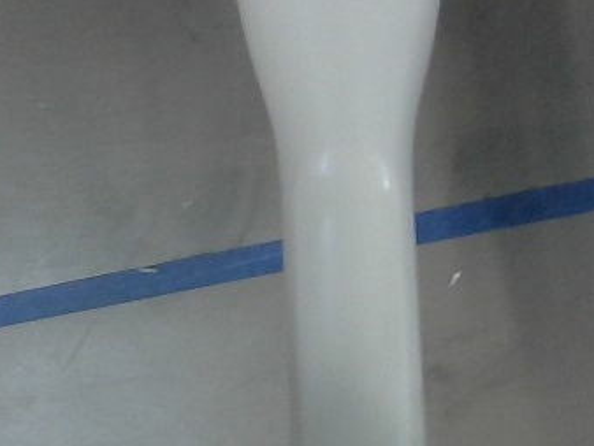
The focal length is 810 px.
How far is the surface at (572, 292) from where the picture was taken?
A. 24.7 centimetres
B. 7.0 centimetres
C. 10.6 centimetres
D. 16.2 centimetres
A. 24.7 centimetres
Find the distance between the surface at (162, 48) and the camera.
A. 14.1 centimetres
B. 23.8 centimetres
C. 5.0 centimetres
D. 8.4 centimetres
B. 23.8 centimetres
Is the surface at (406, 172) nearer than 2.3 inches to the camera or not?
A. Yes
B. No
B. No
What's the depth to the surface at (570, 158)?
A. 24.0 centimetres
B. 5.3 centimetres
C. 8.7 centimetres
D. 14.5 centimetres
A. 24.0 centimetres
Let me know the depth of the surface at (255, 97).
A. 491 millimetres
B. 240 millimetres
B. 240 millimetres
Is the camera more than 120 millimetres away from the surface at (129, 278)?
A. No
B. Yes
B. Yes
